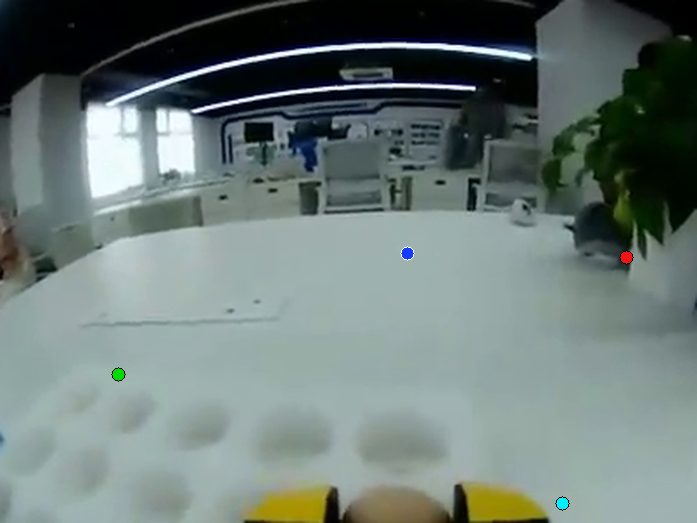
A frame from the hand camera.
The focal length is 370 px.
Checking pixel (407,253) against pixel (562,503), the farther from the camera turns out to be pixel (407,253).
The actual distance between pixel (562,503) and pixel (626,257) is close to 491 mm.
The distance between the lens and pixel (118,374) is 268 mm.
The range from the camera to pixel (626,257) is 454 mm.
